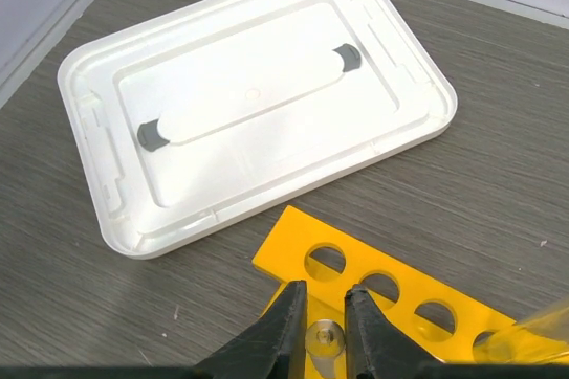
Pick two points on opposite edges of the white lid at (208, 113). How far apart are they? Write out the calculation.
True size ≈ 29.2 cm
Edges: (84, 166), (408, 29)
Size in pixels = sqrt((408 - 84)^2 + (166 - 29)^2) = 352 px
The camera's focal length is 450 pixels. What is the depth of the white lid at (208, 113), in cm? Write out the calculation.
Depth = focal length * true size / size in pixels = 450 * 29.2 / 352 = 37.3 cm
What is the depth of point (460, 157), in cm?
36.1
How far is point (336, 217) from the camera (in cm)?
34.6
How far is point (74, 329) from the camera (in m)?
0.322
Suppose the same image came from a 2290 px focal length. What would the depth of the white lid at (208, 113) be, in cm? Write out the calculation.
Depth = focal length * true size / size in pixels = 2290 * 29.2 / 352 = 190.0 cm
